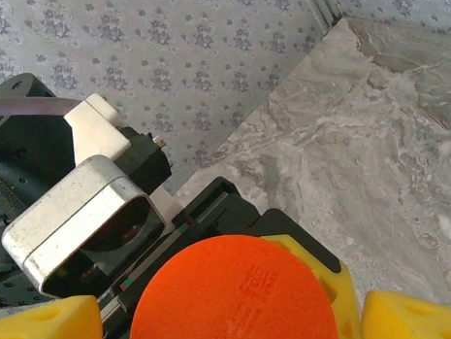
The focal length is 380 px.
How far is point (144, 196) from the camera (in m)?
0.12
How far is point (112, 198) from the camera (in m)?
0.12
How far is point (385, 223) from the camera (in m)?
0.48
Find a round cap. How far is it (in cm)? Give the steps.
Pixel: (233, 318)
Edges: (134, 318), (334, 318)
Size in the image = 334 - 134 = 200 px
Actual size ≈ 4.8 cm
Depth = focal length · actual size / size in the image = 380 · 4.8 / 200 = 9.1 cm
